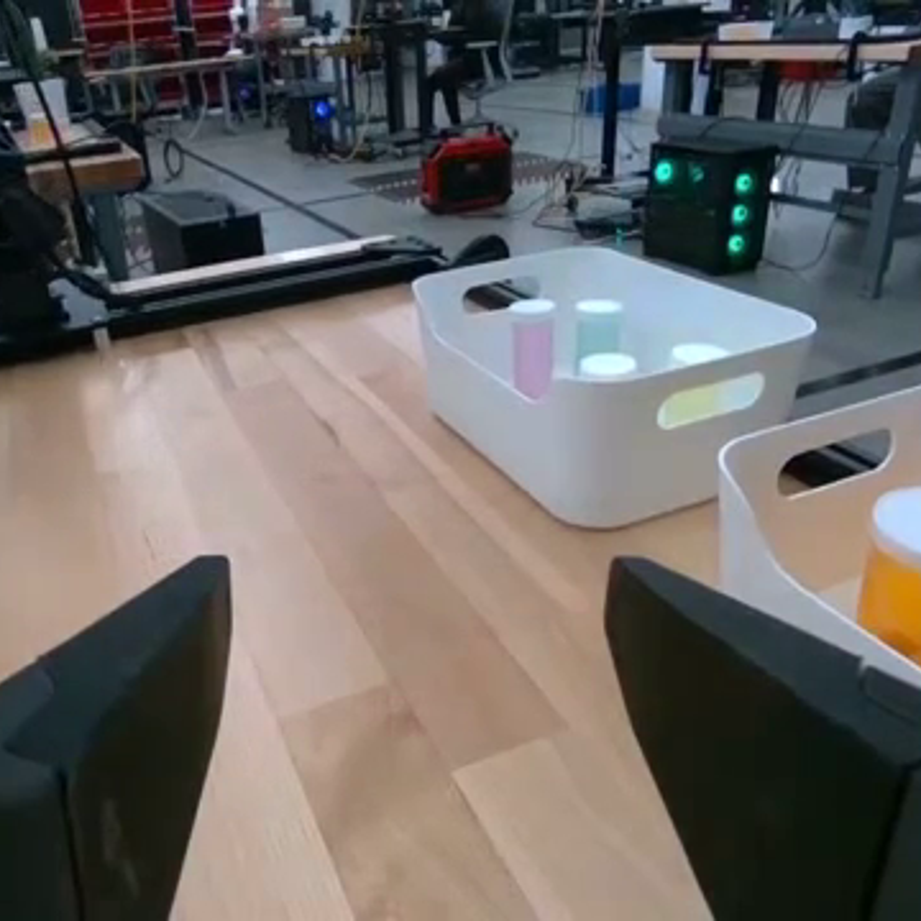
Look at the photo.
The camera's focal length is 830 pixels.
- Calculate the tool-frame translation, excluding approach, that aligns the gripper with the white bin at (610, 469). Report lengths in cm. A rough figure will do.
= right: 11; down: 8
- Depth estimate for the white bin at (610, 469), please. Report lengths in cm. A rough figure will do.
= 38
